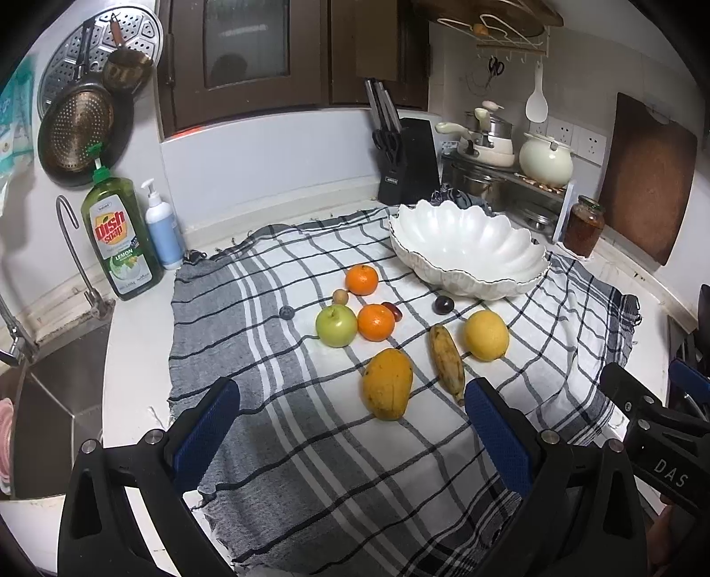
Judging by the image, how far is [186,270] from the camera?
44.3 centimetres

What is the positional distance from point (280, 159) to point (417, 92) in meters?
0.52

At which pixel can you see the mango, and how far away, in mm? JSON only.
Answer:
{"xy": [387, 384], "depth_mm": 250}

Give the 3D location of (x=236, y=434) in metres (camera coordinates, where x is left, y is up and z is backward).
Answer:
(0.116, -0.133, -0.233)

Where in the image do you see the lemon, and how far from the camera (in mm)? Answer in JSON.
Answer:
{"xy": [486, 334], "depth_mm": 281}

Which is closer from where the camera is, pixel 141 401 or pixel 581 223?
pixel 141 401

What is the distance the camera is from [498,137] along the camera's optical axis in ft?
1.87

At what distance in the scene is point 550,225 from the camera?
55.4 cm

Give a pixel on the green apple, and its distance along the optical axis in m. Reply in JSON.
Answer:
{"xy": [336, 325], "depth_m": 0.303}

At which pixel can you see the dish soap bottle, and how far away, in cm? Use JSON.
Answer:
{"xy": [121, 235], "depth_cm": 33.5}

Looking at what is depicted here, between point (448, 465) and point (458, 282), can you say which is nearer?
point (448, 465)

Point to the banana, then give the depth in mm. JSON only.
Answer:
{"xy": [446, 362], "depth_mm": 277}

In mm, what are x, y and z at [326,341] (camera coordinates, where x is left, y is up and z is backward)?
(29, -46, -311)

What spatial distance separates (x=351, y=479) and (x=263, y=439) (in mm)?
93

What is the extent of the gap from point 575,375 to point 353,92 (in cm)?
78.7

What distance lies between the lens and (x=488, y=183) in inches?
24.82

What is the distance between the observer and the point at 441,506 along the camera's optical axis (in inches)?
7.14

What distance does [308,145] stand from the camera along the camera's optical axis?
555 mm

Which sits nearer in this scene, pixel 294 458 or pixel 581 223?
pixel 294 458

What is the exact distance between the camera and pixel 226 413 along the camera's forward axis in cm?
9.2

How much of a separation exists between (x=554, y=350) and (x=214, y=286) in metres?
0.54

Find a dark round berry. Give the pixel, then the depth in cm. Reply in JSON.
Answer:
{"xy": [286, 312], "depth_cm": 35.8}

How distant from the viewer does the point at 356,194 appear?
27.07 inches
